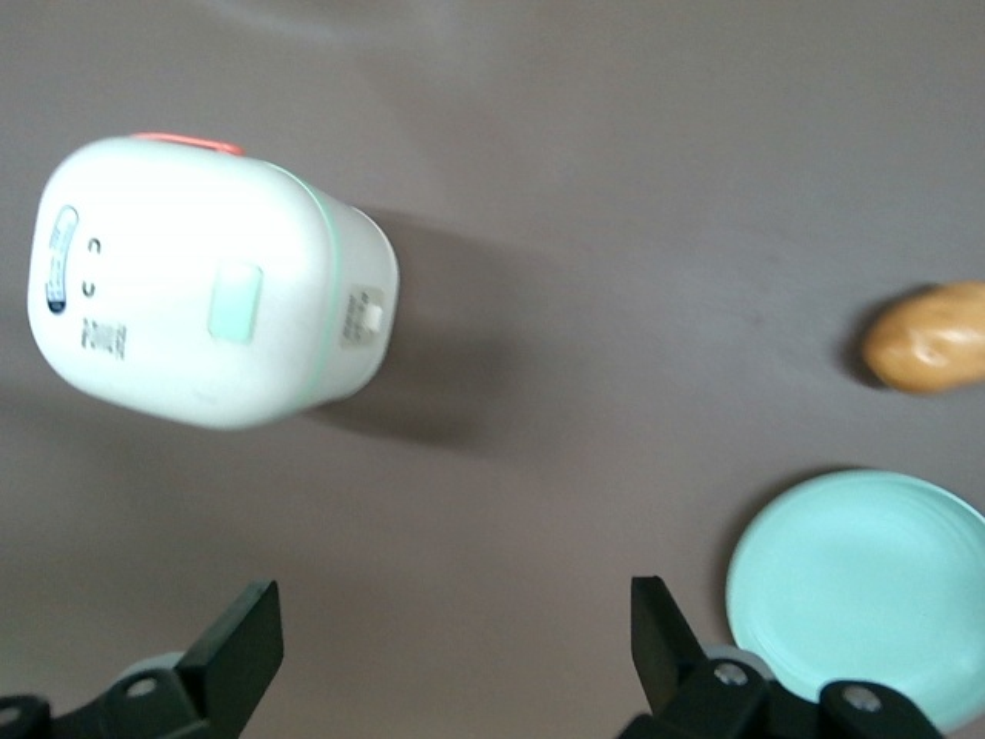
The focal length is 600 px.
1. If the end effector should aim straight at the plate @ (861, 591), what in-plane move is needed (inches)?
Right 11 inches; down 6 inches
